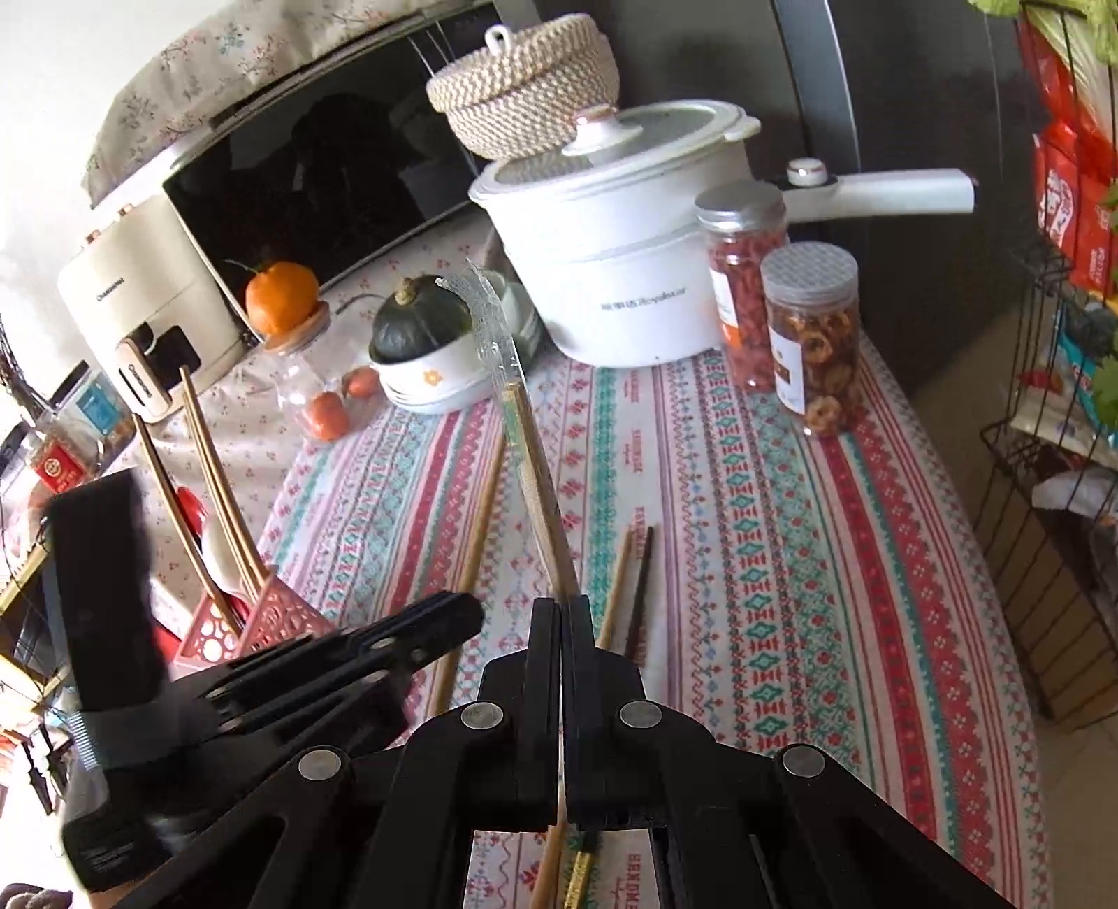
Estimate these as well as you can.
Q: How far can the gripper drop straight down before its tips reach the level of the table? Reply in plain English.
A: The tips are 15.6cm up.
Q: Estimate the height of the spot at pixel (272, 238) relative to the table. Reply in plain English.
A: It's 21.9cm up.
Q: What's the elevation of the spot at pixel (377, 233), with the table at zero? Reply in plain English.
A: It's 14.7cm up.
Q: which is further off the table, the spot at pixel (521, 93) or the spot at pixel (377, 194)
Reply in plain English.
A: It's the spot at pixel (521, 93).
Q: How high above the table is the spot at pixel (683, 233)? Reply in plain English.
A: Its height is 12.3cm.
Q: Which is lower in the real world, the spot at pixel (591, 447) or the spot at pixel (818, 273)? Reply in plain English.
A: The spot at pixel (591, 447) is lower.
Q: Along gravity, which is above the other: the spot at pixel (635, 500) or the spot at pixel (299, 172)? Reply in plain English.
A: The spot at pixel (299, 172) is higher.
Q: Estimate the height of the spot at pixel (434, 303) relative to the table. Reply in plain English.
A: It's 9.9cm up.
